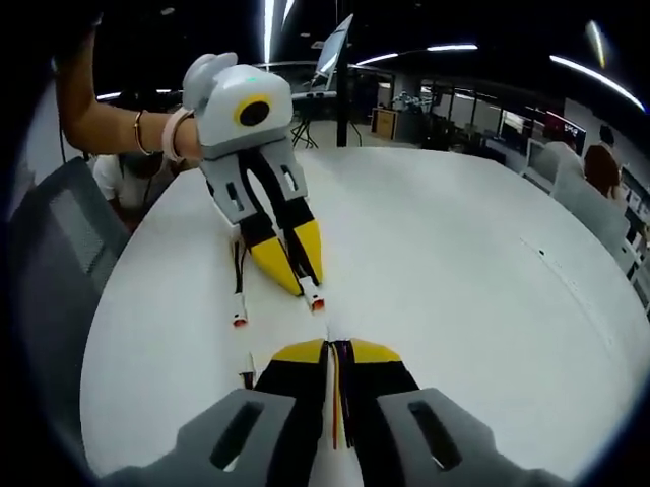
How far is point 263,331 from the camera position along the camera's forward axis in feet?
0.449

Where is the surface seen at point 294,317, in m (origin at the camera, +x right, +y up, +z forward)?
(-0.029, -0.054, 0.148)

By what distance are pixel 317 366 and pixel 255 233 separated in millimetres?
102

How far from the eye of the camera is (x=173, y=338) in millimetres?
119

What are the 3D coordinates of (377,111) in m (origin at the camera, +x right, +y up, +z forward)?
(1.057, 3.208, 4.336)

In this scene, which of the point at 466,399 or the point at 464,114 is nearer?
the point at 466,399

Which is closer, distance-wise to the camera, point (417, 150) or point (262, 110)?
point (262, 110)

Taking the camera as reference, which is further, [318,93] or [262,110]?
[318,93]

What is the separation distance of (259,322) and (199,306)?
0.187 ft

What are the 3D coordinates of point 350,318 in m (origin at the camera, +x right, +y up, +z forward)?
(0.013, -0.054, 0.149)

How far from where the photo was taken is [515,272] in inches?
7.22

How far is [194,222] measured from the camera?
0.242 metres

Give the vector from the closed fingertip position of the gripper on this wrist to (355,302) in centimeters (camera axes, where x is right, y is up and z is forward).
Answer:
(0.6, 1.0, 3.2)

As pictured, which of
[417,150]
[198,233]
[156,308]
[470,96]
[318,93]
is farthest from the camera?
[470,96]

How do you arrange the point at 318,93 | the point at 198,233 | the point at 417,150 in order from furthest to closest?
the point at 417,150 → the point at 318,93 → the point at 198,233

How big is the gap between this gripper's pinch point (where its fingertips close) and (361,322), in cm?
2.1

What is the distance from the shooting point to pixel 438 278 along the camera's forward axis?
0.590 ft

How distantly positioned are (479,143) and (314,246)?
4.816 meters

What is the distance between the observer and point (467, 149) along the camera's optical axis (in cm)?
352.0

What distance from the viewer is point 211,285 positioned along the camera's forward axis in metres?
0.165

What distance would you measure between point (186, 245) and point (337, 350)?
0.208m

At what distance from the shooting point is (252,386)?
103mm

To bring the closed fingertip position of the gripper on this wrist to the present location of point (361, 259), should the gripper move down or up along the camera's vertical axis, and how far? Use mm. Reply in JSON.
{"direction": "up", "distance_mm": 41}

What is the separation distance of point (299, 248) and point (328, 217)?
0.096 metres

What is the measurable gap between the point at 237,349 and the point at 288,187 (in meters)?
0.130

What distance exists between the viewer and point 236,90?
0.100 meters

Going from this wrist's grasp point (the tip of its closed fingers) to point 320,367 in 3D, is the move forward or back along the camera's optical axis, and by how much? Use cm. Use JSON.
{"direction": "back", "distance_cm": 4.3}
